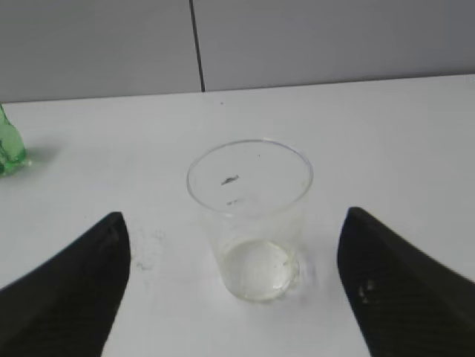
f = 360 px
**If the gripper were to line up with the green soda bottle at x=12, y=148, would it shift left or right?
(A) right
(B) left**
(B)

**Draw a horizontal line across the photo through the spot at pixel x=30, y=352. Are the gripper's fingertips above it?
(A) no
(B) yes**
(B)

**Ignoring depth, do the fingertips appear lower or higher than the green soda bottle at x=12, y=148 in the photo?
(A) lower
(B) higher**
(A)

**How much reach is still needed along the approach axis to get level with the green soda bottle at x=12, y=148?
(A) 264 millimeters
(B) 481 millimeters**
(A)

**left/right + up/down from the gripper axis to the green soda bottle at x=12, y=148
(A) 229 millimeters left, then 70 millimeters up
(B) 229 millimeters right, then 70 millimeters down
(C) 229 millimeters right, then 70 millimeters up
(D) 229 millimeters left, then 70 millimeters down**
(D)

